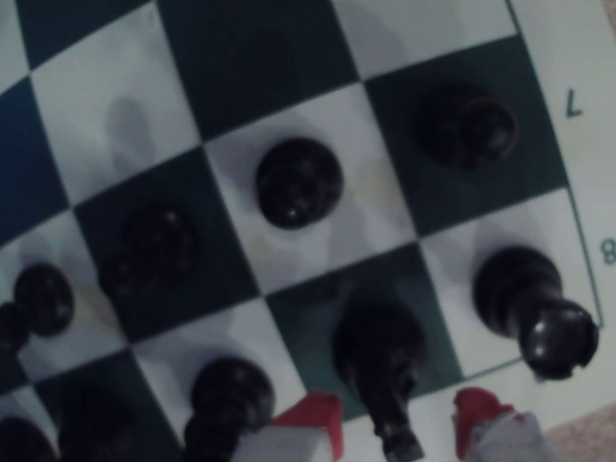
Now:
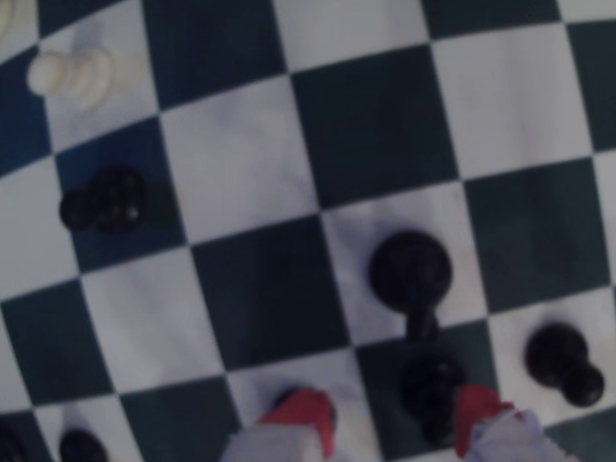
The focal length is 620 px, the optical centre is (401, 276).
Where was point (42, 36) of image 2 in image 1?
out of view
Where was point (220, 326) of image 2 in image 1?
out of view
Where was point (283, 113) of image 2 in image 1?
out of view
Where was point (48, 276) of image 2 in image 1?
out of view
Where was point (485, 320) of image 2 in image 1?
[204, 147]
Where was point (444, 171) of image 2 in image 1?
out of view
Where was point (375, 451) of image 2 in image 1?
[122, 329]
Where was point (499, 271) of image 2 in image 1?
[212, 86]
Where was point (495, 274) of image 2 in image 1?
[207, 91]
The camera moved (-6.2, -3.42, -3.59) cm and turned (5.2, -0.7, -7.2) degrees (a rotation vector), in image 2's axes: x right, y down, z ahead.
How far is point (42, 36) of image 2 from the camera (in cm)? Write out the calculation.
Match in image 1: out of view, so can't triangulate
Estimated depth ≈ 14.0 cm
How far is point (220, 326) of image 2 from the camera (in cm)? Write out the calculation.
Match in image 1: out of view, so can't triangulate
Estimated depth ≈ 16.3 cm
